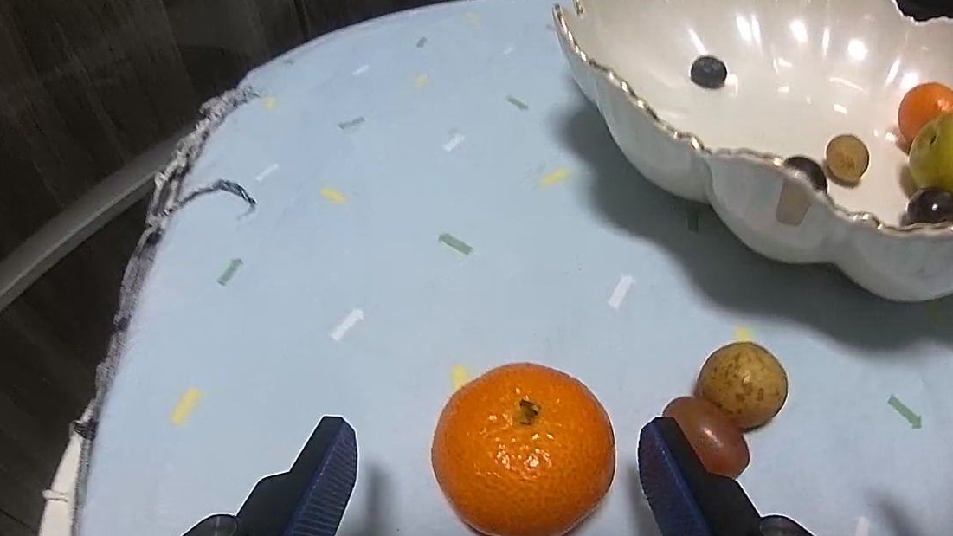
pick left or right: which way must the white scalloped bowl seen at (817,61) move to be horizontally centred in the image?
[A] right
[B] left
[B]
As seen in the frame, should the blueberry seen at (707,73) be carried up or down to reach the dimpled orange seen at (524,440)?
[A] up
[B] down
[B]
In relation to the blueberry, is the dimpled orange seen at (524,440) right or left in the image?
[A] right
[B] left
[B]
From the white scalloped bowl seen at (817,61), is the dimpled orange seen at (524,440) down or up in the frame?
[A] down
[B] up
[A]
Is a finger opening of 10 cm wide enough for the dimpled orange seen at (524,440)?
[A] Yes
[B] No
[A]
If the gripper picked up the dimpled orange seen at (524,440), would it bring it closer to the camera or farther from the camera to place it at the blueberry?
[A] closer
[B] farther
[B]
